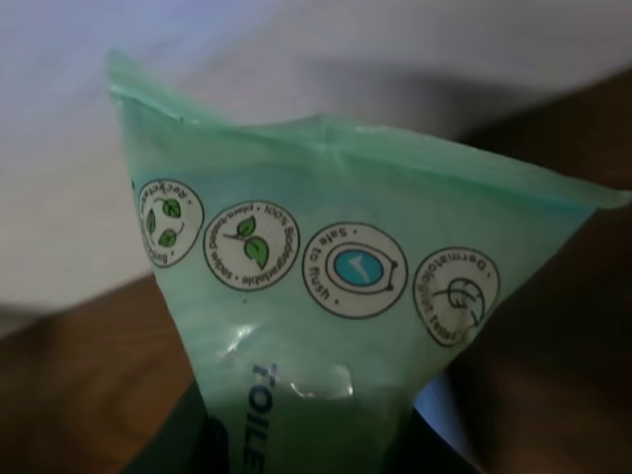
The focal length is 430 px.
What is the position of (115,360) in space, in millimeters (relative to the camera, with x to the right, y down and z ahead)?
(-162, 99, 330)

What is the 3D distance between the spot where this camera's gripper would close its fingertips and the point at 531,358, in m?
0.136

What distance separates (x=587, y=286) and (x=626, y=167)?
0.056m

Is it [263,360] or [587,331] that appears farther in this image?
[587,331]

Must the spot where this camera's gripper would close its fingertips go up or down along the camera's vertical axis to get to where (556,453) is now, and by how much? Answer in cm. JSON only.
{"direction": "down", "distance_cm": 4.9}

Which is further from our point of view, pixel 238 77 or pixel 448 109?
pixel 448 109

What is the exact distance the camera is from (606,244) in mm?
190

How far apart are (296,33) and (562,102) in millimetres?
140

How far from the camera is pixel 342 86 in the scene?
0.682ft

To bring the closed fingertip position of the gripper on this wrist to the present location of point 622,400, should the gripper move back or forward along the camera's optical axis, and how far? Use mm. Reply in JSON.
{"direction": "forward", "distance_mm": 73}

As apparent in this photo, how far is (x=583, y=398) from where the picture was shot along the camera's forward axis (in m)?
0.174

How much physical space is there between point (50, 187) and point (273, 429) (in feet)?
0.825

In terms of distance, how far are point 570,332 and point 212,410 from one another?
0.553ft

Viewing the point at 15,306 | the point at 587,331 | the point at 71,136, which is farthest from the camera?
the point at 15,306

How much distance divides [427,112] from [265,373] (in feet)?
0.640

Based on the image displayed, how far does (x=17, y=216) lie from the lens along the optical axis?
0.897ft

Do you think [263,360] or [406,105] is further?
[406,105]

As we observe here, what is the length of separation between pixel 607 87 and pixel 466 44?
76 mm

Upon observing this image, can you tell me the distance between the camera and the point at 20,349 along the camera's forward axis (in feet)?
1.374

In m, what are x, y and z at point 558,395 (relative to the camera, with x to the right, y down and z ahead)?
(0.096, 0.063, 0.178)

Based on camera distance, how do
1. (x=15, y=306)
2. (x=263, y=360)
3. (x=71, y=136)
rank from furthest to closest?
1. (x=15, y=306)
2. (x=71, y=136)
3. (x=263, y=360)

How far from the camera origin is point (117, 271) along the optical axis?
35.2cm

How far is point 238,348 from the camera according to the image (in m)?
0.069

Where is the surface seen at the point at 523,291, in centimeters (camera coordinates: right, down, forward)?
(9.2, 2.4, 19.9)

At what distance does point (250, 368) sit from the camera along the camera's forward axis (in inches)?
2.68

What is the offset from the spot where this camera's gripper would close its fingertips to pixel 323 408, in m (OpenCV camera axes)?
(0.010, -0.008, -0.029)

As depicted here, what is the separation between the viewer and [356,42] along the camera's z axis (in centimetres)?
18.7
